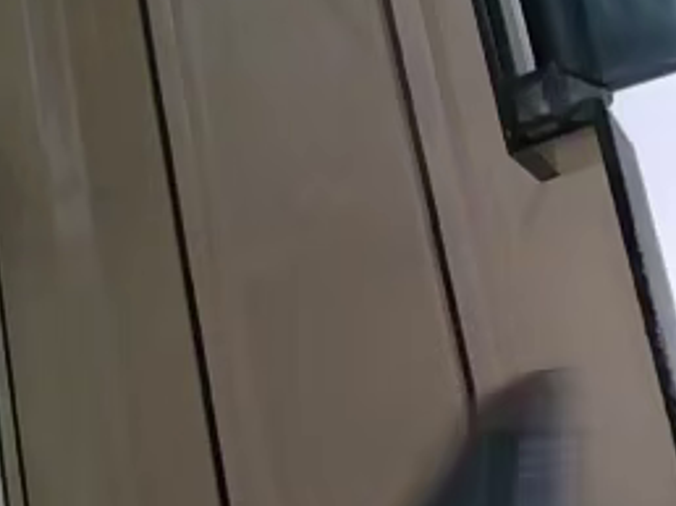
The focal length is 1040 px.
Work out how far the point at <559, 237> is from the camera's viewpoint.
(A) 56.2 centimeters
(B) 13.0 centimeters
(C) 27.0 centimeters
B
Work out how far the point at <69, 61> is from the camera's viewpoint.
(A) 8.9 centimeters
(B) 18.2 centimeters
B
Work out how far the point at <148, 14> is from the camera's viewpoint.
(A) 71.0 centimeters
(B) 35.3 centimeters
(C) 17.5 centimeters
C
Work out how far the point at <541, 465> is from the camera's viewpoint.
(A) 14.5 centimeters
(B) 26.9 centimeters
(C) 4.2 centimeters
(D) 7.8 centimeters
D
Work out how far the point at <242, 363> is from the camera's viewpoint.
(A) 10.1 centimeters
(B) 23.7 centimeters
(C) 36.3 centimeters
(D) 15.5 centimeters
D
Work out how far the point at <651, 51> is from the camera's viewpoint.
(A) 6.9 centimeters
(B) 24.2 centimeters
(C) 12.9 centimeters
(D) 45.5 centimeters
C
